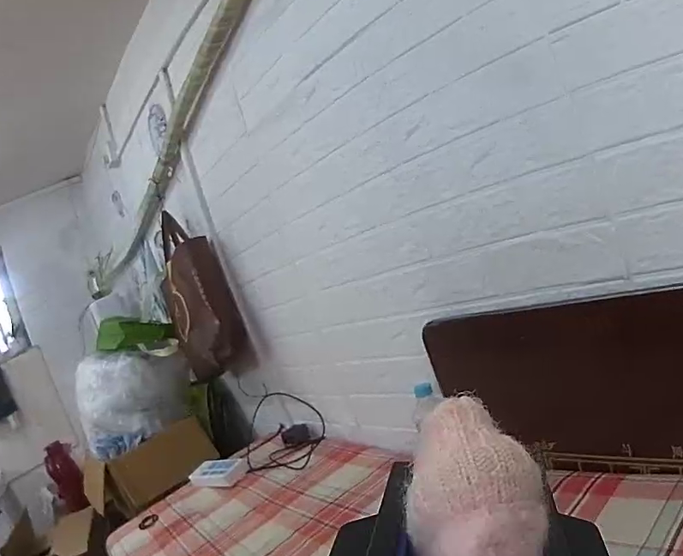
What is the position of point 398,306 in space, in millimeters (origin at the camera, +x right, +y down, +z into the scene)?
(96, 49, 900)

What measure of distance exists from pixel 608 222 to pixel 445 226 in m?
0.257

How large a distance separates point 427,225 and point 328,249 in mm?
268

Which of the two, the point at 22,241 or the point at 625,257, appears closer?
the point at 625,257

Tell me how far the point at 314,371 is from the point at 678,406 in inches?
32.74

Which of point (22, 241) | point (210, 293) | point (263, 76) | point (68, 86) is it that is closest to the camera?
point (263, 76)

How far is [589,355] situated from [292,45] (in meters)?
0.735

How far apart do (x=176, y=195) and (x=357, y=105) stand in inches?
34.35

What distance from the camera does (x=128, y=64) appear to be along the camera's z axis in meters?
1.622

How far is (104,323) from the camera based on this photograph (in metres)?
1.759

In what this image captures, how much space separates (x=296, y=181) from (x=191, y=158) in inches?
19.85

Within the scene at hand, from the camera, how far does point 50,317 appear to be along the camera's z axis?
2419 millimetres

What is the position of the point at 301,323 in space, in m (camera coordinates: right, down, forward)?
(-0.091, 0.098, 1.178)

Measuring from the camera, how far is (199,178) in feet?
4.532

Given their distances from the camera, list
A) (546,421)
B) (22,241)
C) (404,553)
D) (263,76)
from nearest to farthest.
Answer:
(404,553)
(546,421)
(263,76)
(22,241)

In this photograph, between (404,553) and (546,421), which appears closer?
(404,553)

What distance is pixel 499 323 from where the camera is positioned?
70.9cm

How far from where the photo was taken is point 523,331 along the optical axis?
0.676 m

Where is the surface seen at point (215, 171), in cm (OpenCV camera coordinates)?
(-32.4, -26.8, 129.3)

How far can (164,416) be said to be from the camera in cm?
159.3

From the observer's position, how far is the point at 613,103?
0.505 metres

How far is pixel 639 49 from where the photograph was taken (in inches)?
18.05

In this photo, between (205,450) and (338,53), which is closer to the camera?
(338,53)
